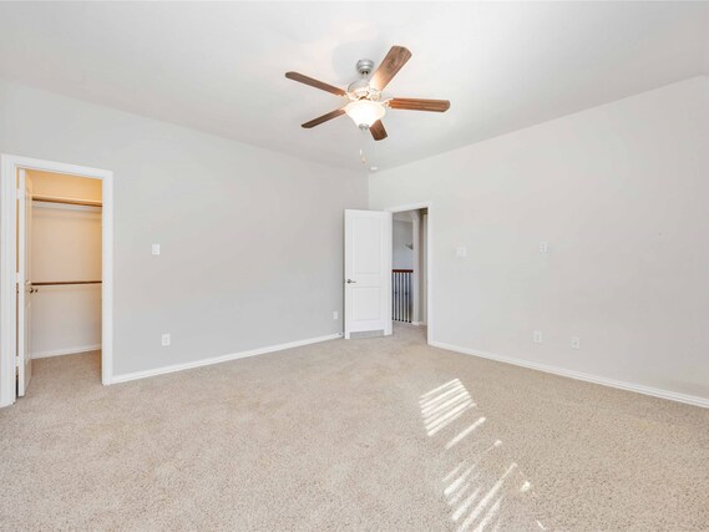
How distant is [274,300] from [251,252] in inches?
28.3

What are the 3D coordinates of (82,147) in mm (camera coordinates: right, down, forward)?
(-2500, -1086, 2800)

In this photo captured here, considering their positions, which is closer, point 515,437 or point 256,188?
point 515,437

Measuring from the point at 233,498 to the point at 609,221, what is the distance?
3.76m

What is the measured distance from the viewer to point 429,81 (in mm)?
2584

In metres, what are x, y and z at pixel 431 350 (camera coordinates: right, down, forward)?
(1.01, 1.12, 4.26)

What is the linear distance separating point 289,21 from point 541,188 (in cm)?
301

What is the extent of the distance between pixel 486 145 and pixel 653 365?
278 cm

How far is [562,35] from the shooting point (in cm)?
212

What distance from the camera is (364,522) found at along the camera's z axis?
1.42 meters

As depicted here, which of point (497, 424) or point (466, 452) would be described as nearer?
point (466, 452)

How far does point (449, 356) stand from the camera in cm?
400

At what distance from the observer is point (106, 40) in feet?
6.69

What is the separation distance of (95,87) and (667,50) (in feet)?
14.3

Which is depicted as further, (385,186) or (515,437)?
(385,186)

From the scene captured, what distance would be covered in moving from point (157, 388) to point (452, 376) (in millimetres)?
2862

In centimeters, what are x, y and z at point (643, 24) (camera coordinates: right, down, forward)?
(177, -148, 204)

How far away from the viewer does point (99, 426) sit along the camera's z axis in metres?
2.17

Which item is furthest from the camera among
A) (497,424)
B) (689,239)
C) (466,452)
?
(689,239)

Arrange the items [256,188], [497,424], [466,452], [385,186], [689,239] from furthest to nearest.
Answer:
[385,186] > [256,188] > [689,239] > [497,424] > [466,452]

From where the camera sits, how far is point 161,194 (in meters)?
3.24

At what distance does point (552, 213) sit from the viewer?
11.5ft

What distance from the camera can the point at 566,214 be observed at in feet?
11.2
